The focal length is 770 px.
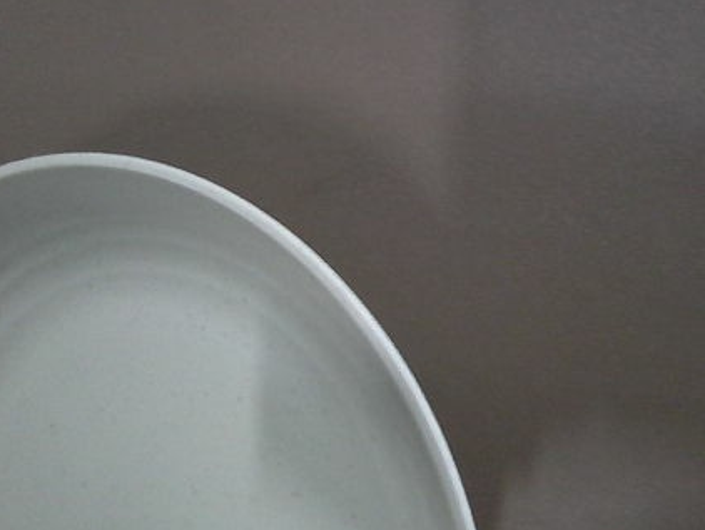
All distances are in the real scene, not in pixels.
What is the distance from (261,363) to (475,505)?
73mm

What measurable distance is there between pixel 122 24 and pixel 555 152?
14.8cm

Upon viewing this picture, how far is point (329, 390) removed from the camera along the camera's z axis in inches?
7.72

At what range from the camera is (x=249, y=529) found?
0.198m

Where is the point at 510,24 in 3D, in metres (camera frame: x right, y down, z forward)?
(0.046, -0.070, 0.218)

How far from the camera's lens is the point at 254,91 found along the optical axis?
24.2cm

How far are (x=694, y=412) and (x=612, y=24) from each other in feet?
0.356

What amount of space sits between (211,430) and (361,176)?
8.3cm

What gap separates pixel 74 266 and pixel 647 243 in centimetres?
15.4

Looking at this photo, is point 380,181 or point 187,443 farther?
point 380,181

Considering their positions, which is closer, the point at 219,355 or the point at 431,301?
the point at 219,355

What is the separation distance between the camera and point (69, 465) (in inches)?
8.56

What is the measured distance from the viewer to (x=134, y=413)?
0.209m

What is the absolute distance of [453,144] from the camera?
0.730 feet

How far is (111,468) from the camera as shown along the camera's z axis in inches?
8.35

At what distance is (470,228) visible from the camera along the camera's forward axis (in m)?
0.221

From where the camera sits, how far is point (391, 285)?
0.744 feet

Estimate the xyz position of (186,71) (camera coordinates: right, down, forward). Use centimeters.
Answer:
(-5.3, -6.2, 25.0)

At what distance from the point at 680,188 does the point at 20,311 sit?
7.16 inches

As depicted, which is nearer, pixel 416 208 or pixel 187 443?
pixel 187 443

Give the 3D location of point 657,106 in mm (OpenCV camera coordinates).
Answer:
(84, -44, 205)
